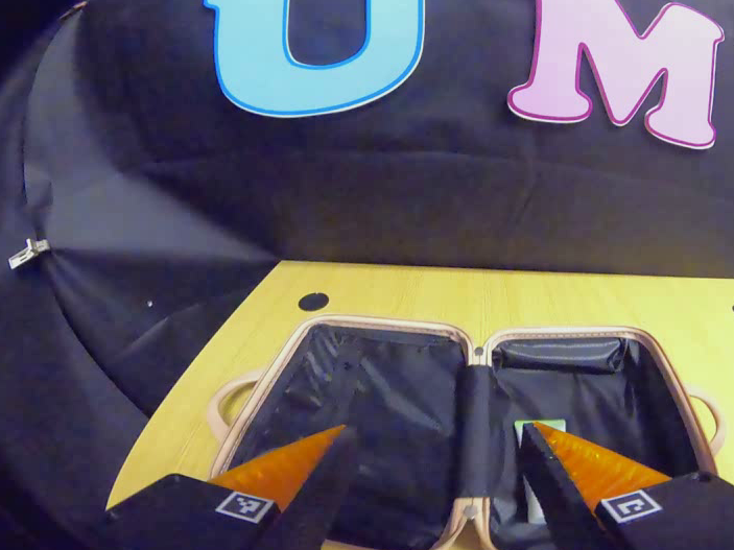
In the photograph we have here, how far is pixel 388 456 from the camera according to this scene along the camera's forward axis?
273mm

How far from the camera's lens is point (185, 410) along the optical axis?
15.39 inches

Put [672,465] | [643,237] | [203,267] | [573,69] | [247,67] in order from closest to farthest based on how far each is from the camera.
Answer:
[672,465], [573,69], [247,67], [643,237], [203,267]

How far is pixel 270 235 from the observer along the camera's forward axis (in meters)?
0.657

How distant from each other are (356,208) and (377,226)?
0.183ft

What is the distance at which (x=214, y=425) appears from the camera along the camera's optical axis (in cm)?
32.6

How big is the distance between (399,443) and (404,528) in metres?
0.100

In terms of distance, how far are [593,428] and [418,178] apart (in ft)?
1.473

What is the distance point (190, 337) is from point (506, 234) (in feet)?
2.253

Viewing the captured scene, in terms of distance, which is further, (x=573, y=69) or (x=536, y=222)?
(x=536, y=222)

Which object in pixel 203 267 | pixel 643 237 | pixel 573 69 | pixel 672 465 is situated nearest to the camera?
pixel 672 465

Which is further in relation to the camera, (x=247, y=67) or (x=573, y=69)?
(x=247, y=67)

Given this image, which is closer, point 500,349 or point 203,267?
point 500,349

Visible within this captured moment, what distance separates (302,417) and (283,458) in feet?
0.757

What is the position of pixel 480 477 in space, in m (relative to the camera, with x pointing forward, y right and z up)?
(0.218, 0.084, -0.192)

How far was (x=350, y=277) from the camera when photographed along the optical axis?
66.5 centimetres

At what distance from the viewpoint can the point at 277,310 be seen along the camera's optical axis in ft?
1.950

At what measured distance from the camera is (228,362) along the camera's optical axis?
0.479m

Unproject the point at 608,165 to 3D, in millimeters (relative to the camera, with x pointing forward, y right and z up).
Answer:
(377, 348, 192)

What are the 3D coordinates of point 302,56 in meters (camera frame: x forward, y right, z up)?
(0.351, -0.106, 0.324)

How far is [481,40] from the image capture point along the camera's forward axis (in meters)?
0.302

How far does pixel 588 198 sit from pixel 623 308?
0.241m

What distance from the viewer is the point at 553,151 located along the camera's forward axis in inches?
15.20
